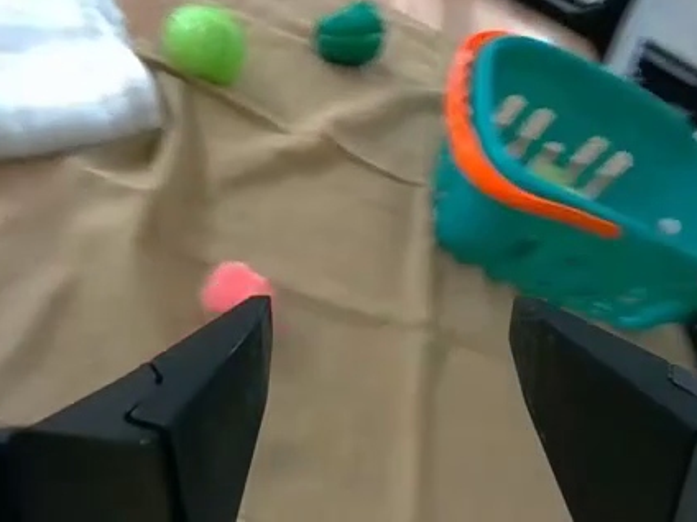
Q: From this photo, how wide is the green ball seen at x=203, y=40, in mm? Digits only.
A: 51
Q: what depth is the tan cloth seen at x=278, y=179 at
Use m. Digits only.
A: 0.328
